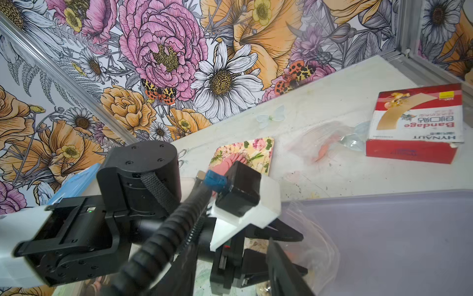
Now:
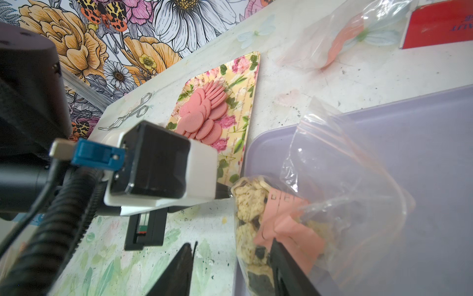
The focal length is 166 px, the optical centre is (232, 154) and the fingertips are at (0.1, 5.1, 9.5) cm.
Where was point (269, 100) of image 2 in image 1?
[279, 176]
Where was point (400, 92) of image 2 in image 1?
[364, 187]
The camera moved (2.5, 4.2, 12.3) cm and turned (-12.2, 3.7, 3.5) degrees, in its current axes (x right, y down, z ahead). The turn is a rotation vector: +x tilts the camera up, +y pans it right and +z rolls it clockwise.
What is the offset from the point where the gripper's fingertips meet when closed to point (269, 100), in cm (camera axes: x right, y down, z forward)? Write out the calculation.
Match in image 1: (279, 176)
Lens distortion: small, but non-square pixels can throw off triangulation
Depth by eye ≈ 28.1 cm
Right of the camera ≈ 6.3 cm
Down from the camera ≈ -8.5 cm
Offset = (right, down, depth) - fingertips = (6.3, -8.5, 28.1) - (0.1, 5.1, 9.5) = (6.2, -13.6, 18.6) cm
Would the fingertips close on that exact spot? no
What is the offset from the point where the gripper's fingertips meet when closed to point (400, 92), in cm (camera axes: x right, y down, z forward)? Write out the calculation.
Match in image 1: (364, 187)
Lens distortion: small
With the camera's turn undone = (364, 187) rotated by (12.2, -3.7, -3.5) degrees = (346, 143)
Parallax in x = 346 - 400 = -54 px
Pixels from centre = 346 - 232 = 114 px
Depth = (focal length × move right - pixels from centre × move ahead) / parallax = (166 × 2.5 - 114 × 12.3) / (-54) = (415 - 1402.2) / (-54) = -987.2 / (-54) = 18.3 cm
Right of the camera ≈ 18.6 cm
Down from the camera ≈ -6.4 cm
Offset = (right, down, depth) - fingertips = (18.6, -6.4, 18.3) - (0.1, 5.1, 9.5) = (18.5, -11.5, 8.8) cm
Would the fingertips close on that exact spot? no
